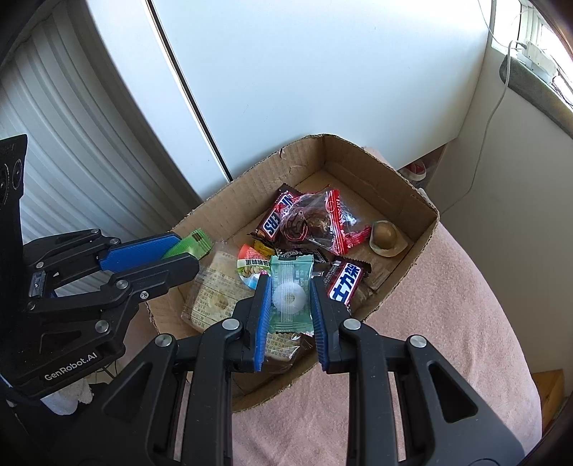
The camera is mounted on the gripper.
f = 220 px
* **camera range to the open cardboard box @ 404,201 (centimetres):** 20.2
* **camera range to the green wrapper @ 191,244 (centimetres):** 13.2
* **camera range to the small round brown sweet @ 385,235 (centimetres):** 21.2
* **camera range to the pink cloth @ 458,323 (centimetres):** 16.5
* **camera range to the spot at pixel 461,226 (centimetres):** 56.0
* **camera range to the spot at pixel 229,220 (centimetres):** 24.0
